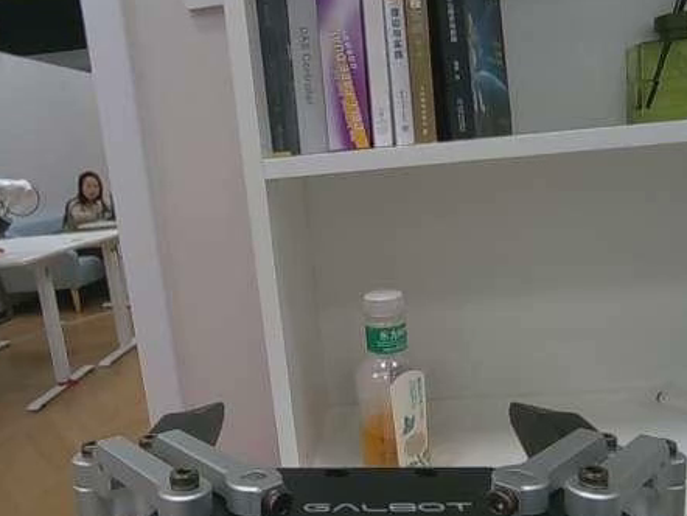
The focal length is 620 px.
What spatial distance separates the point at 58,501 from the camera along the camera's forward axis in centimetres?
209.8

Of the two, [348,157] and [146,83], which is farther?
[146,83]

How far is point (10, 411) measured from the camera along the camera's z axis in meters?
2.979

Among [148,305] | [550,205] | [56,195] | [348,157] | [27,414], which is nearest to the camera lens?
[348,157]

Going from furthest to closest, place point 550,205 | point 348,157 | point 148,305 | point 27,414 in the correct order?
point 27,414, point 148,305, point 550,205, point 348,157

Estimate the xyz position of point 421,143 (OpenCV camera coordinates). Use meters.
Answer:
(0.074, -0.107, 0.578)

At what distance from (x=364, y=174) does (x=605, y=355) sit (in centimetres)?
39.5

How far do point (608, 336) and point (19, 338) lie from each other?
4447 millimetres

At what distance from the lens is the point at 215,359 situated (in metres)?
0.857

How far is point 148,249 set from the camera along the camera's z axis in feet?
2.715

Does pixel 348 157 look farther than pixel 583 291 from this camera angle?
No

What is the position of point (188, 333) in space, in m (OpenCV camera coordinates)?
(-0.217, 0.106, 0.853)

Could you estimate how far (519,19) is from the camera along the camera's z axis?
2.403 feet

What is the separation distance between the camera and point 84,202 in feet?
16.161

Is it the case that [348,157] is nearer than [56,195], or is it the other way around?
[348,157]

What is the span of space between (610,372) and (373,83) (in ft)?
1.646

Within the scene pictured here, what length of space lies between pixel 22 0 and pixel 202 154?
5.173 m

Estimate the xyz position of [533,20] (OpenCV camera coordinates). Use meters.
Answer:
(0.225, -0.281, 0.732)

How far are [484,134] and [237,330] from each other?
0.431 metres

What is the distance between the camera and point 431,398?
834 millimetres

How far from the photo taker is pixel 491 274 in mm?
796

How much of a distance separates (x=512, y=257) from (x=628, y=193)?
0.161 meters

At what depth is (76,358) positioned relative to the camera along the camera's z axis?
3682mm
